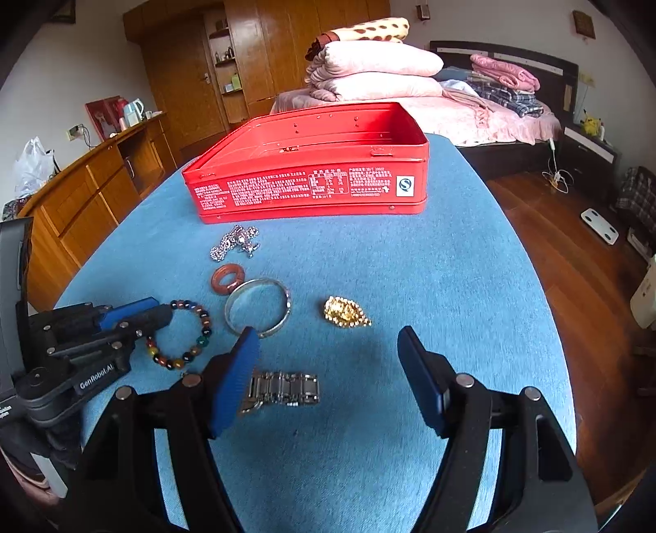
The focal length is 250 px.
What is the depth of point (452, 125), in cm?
93.2
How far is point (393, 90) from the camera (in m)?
0.972
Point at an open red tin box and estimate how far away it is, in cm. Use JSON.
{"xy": [311, 185], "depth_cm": 21.6}
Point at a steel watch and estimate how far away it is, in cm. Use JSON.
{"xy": [285, 390], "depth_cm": 12.0}
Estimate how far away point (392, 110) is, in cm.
33.6
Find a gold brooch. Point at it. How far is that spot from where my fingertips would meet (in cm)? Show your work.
Where the fingertips would meet: pixel (331, 338), depth ≈ 12.9 cm
Gold brooch: pixel (346, 313), depth ≈ 15.5 cm
Forward = object depth − fingertip depth = 15.5 − 12.9 = 2.6 cm
Right of the fingertips ≈ 1.0 cm
Down from the fingertips ≈ -0.9 cm
Straight-line distance = √(forward² + right² + down²) = √(2.6² + 1.0² + (-0.9)²) = 2.9 cm
